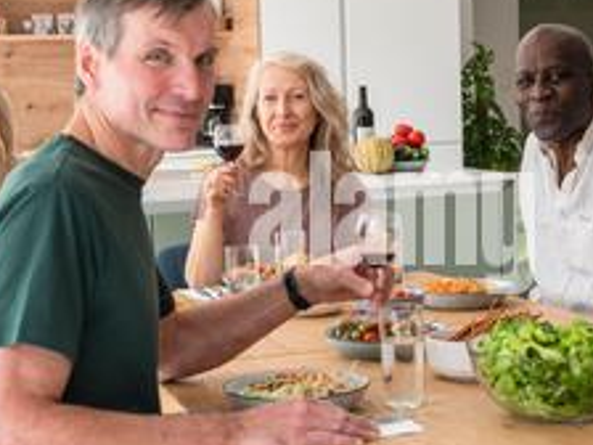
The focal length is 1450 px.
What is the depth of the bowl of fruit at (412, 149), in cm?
524.4
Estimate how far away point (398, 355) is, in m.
2.027
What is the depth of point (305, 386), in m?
2.062
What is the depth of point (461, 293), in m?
2.906
